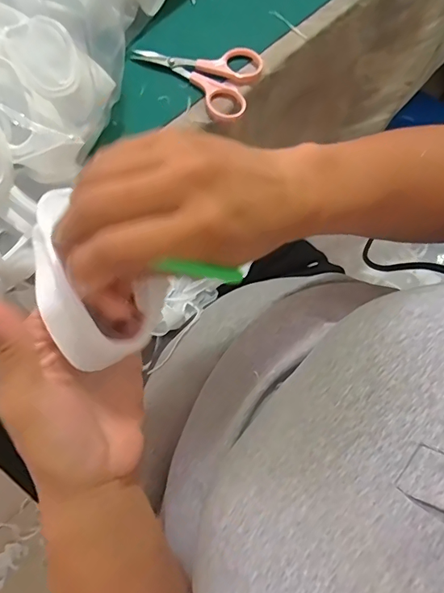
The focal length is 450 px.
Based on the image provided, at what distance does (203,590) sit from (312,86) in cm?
43.1

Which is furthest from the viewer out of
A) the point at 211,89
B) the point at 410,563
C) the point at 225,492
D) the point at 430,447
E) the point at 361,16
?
the point at 361,16

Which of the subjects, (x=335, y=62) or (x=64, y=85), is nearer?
(x=64, y=85)

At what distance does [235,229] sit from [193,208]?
2.2cm

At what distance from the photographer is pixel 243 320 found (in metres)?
0.385

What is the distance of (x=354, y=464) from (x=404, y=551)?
1.62 inches

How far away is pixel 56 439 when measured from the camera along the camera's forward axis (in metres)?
0.206

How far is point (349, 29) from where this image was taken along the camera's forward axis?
427 millimetres

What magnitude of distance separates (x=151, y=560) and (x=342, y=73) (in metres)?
0.466

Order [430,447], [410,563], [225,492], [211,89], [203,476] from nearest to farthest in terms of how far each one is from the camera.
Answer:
[410,563] < [430,447] < [225,492] < [203,476] < [211,89]

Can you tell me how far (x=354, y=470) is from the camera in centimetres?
20.4

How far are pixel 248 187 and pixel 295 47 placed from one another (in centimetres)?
25.3

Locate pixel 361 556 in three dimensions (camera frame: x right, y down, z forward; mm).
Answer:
(55, 103, 180)

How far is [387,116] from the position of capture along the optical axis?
560 millimetres

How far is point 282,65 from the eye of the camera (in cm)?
39.8

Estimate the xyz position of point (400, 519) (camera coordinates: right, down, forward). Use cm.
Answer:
(7.1, 8.9, 17.9)

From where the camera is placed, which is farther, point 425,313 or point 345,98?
point 345,98

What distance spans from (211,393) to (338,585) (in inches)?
6.92

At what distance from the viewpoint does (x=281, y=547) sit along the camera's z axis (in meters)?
0.200

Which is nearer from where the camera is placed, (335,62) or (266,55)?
(266,55)

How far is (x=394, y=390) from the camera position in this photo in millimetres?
219

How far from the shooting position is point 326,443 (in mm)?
221

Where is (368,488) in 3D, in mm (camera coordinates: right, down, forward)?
(63, 83, 195)
